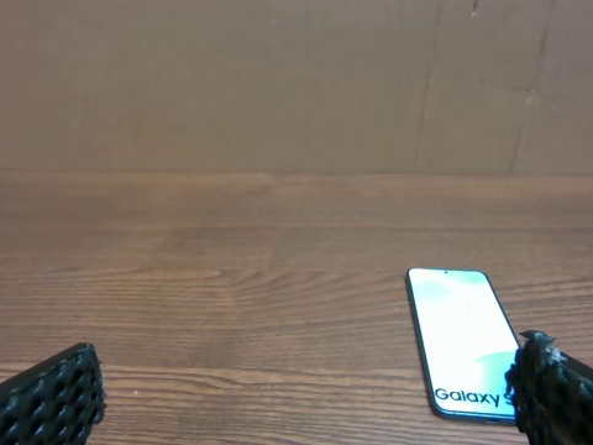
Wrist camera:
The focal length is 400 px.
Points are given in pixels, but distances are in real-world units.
Determine the distance from the point at column 273, row 236 to the point at column 325, row 79. Tell me briefly.
=> They're about 24.4 cm apart.
Taking the point at column 26, row 428 as the reference, how far behind it is the point at column 377, row 121 in depth? Tell me briefly.
=> My estimate is 51.4 cm.
Can you measure the point at column 342, row 256 to the point at column 377, row 121? Tell me briefly.
=> About 24.9 cm, straight-line.
